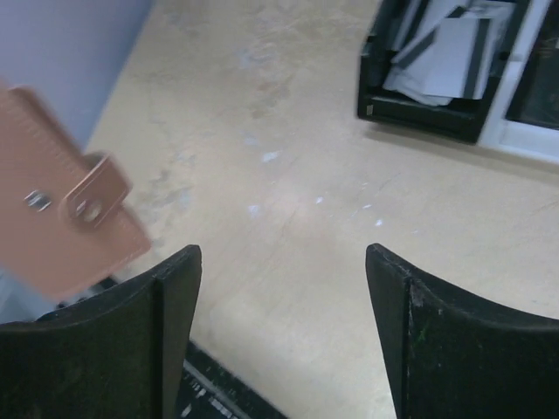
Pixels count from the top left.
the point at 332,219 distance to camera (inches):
15.1
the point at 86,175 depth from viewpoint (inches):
6.3
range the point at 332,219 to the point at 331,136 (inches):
3.8
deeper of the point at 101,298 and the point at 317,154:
point at 317,154
